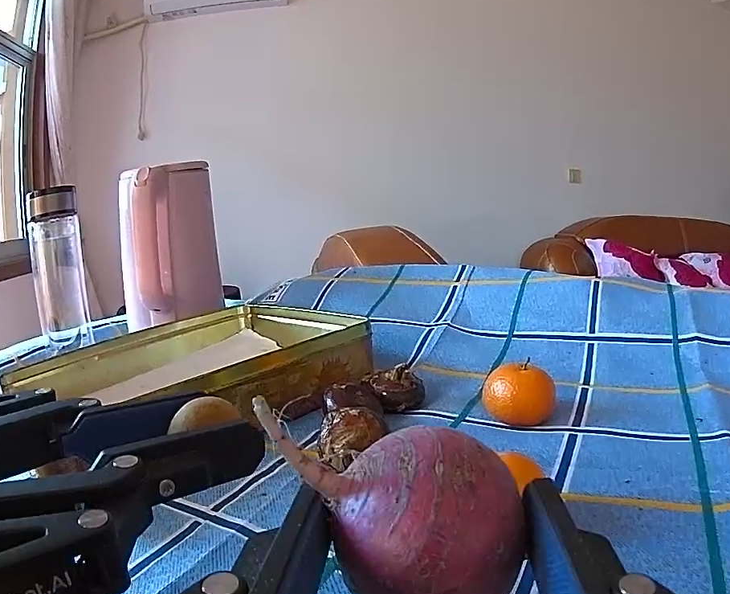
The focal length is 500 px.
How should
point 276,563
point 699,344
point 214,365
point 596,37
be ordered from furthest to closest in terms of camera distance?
point 596,37
point 214,365
point 699,344
point 276,563

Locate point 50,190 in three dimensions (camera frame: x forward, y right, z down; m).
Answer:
(0.463, -0.354, -0.130)

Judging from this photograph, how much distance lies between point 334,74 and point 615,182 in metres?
1.876

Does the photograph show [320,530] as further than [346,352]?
No

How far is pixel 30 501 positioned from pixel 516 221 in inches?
116.06

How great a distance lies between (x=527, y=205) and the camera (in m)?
2.819

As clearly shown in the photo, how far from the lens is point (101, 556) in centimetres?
7.9

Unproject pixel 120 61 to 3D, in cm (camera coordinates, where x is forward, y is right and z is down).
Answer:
(233.0, -141.1, -136.5)

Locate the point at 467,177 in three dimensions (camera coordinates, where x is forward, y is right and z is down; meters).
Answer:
(2.748, 0.575, -0.699)

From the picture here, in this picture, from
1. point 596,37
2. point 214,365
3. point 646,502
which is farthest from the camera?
point 596,37

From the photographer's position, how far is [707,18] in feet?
9.119

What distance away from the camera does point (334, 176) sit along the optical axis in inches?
104.26

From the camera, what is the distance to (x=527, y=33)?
8.696ft

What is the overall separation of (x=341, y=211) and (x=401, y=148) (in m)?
0.488

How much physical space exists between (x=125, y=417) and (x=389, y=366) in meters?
0.307

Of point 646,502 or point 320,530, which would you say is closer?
point 320,530

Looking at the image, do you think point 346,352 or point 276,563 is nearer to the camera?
point 276,563

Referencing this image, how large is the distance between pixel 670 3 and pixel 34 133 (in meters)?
4.161

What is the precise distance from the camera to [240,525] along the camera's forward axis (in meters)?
0.211

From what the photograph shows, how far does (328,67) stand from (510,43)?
3.617ft

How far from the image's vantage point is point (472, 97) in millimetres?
2676

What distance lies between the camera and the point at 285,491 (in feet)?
0.785

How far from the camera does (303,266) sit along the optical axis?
2.701 m
